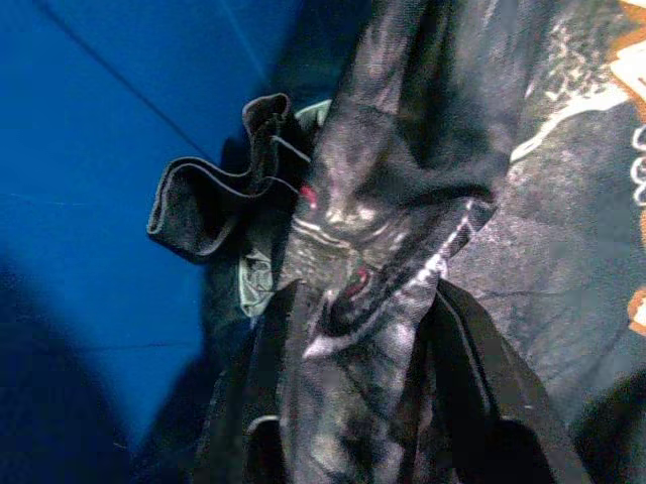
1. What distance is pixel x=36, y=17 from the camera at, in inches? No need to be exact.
4 in
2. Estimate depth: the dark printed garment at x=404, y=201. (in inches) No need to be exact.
5 in
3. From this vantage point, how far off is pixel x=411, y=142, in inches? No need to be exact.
5 in
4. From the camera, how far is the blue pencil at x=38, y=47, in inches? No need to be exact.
I can't see the blue pencil here.
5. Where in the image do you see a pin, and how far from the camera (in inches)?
There isn't a pin in this view.
